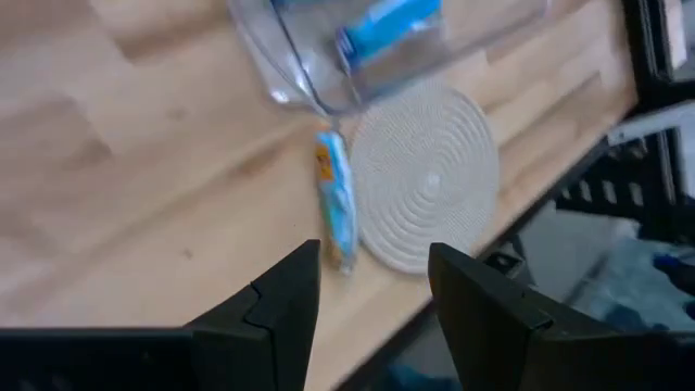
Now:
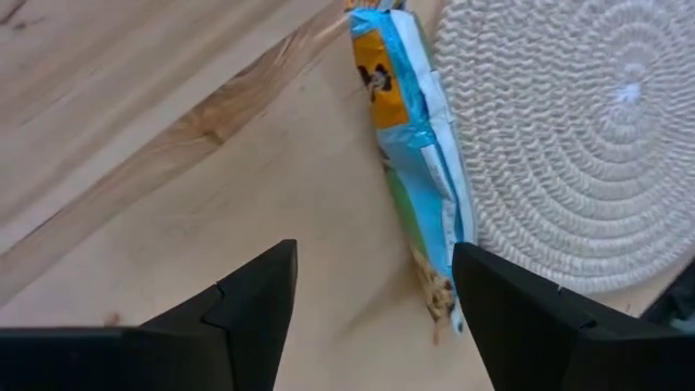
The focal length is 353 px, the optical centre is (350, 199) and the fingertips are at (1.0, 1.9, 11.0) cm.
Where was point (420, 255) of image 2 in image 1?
[331, 237]
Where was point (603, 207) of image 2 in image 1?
[419, 230]
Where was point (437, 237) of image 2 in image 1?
[340, 231]
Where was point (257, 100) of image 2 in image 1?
[270, 160]
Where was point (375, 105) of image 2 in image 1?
[321, 172]
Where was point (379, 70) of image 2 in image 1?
[325, 158]
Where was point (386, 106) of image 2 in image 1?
[325, 173]
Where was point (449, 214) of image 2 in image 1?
[346, 221]
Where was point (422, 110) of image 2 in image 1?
[341, 177]
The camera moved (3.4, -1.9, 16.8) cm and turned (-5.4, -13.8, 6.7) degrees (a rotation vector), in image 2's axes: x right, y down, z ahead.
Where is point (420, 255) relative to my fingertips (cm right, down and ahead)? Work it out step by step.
In image 1: (331, 237)
Lens distortion: small
With the camera's turn undone = (331, 237) rotated by (5.4, 13.8, -6.7) degrees = (419, 201)
Disparity in y = 201 - 255 = -54 px
Pixels from centre = 201 - 199 = 2 px
Depth = (focal length * move down - pixels from centre * move ahead) / disparity = (353 * (-1.9) - 2 * 16.8) / (-54) = (-670.7 - 33.6) / (-54) = -704.3 / (-54) = 13.0 cm
Right of the camera = (x - centre x) * depth / focal length = (420 - 350) * 13.0 / 353 = 2.6 cm
Down from the camera = (y - centre y) * depth / focal length = (255 - 199) * 13.0 / 353 = 2.1 cm
From the fingertips = (right, down, depth) - fingertips = (2.6, 2.1, 13.0) - (1.0, 1.9, 11.0) = (1.6, 0.2, 2.0) cm
Is that point where the fingertips would close? no
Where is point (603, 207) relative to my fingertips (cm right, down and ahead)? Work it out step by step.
In image 1: (419, 230)
Lens distortion: small
With the camera's turn undone = (419, 230) rotated by (5.4, 13.8, -6.7) degrees = (515, 184)
Disparity in x = 515 - 603 = -88 px
Pixels from centre = 515 - 350 = 165 px
Depth = (focal length * move right - pixels from centre * move ahead) / disparity = (353 * 3.4 - 165 * 16.8) / (-88) = (1200.2 - 2772) / (-88) = -1571.8 / (-88) = 17.9 cm
Right of the camera = (x - centre x) * depth / focal length = (603 - 350) * 17.9 / 353 = 12.8 cm
Down from the camera = (y - centre y) * depth / focal length = (207 - 199) * 17.9 / 353 = 0.4 cm
From the fingertips = (right, down, depth) - fingertips = (12.8, 0.4, 17.9) - (1.0, 1.9, 11.0) = (11.8, -1.5, 6.9) cm
Is that point where the fingertips would close? no
